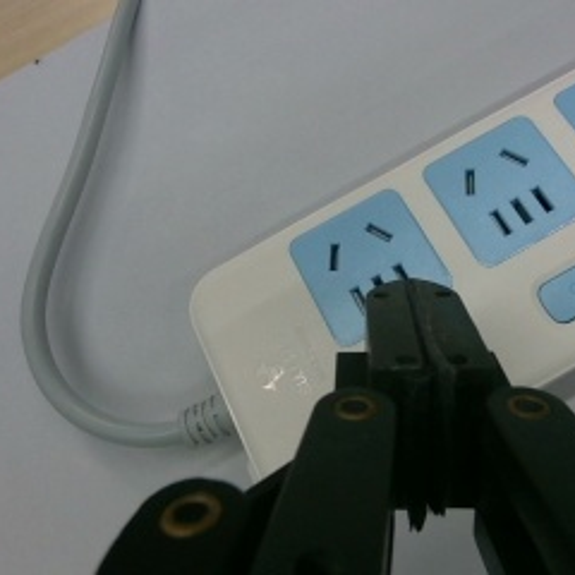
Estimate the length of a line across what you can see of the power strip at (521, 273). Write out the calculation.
Real span: about 6.9 cm
Endpoints: (448, 140), (572, 364)
Span in pixels = sqrt((572 - 448)^2 + (364 - 140)^2) = 256 px
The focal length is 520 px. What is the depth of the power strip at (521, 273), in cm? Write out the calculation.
Distance = focal length * real span / span in pixels = 520 * 6.9 / 256 = 14.0 cm
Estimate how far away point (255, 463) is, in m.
0.13
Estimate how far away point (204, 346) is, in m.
0.14
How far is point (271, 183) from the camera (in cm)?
18.5
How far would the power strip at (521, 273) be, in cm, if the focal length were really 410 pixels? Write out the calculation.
Distance = focal length * real span / span in pixels = 410 * 6.9 / 256 = 11.1 cm
